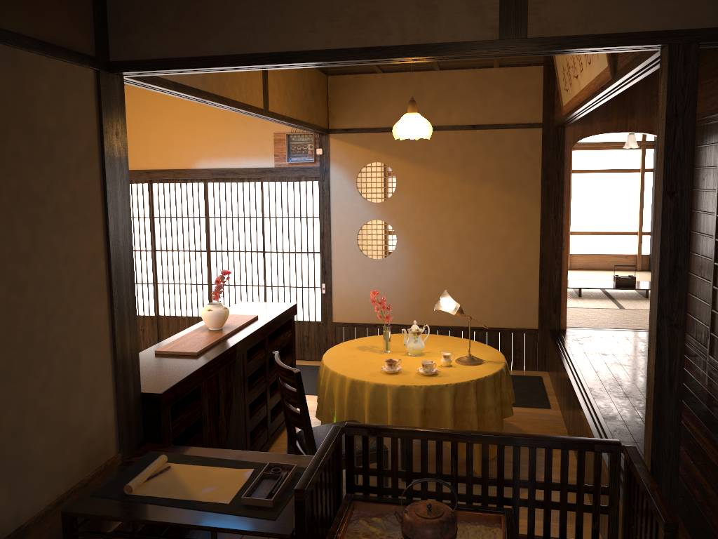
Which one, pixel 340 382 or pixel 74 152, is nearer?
pixel 74 152

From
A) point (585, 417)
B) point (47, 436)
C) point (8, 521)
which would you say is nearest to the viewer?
point (8, 521)

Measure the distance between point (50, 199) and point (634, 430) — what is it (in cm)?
341

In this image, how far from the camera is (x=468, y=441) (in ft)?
8.28

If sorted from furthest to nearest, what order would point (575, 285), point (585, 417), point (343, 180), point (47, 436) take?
point (575, 285)
point (343, 180)
point (585, 417)
point (47, 436)

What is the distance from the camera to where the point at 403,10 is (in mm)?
2430

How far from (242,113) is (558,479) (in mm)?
3269

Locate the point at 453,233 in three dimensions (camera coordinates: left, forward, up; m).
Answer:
(-0.96, 6.35, 0.19)

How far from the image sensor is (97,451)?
2661 mm

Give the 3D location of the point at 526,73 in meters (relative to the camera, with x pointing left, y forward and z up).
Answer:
(-1.62, 6.03, 1.73)

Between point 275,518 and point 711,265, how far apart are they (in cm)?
453

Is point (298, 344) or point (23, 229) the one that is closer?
point (23, 229)

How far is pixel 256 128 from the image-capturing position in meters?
6.64

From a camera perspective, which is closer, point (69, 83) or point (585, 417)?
point (69, 83)

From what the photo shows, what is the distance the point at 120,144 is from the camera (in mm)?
2782

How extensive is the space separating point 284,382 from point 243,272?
554 cm

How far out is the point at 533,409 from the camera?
5300mm

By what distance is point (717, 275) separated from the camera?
497 cm

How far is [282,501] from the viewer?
232 cm

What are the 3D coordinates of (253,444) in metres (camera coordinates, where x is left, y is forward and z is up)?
(0.71, 4.20, -1.30)

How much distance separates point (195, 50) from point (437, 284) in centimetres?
428

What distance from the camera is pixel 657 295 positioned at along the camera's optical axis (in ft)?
7.76

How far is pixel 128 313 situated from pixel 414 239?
396 cm
